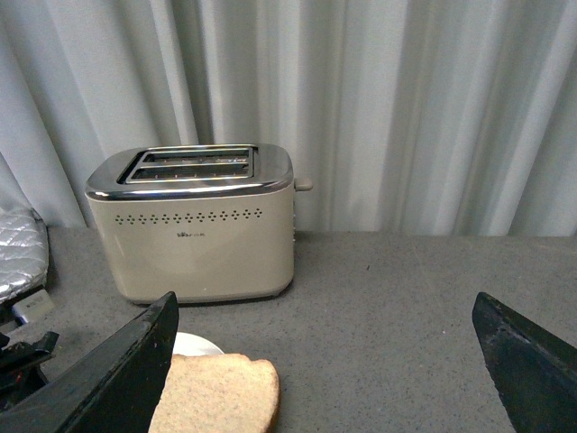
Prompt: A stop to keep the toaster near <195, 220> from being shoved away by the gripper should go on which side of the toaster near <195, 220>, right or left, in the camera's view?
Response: Left.

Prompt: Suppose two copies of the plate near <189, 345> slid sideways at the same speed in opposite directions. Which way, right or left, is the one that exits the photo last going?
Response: Right.

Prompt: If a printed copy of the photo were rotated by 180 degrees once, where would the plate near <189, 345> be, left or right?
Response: Right.

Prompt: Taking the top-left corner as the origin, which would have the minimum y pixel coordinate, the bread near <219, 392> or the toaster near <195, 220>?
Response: The toaster.

